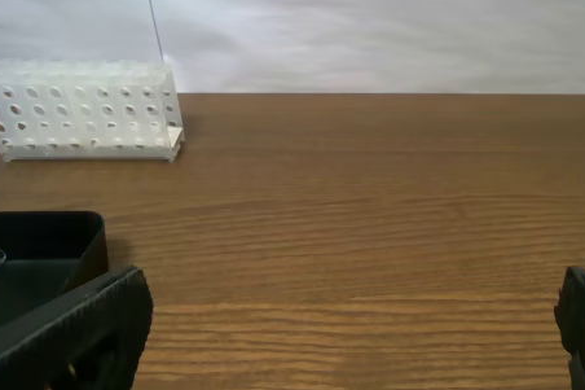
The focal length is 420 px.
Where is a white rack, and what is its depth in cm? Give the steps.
Location: (65, 110)
Edges: (75, 62), (76, 158)
Size in pixels = sqrt((76 - 75)**2 + (158 - 62)**2) = 96 px
True size ~ 10.1 cm
Depth = focal length * true size / size in pixels = 420 * 10.1 / 96 = 44.2 cm
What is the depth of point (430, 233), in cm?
37.9
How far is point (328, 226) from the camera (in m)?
0.381
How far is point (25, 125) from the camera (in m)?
0.429
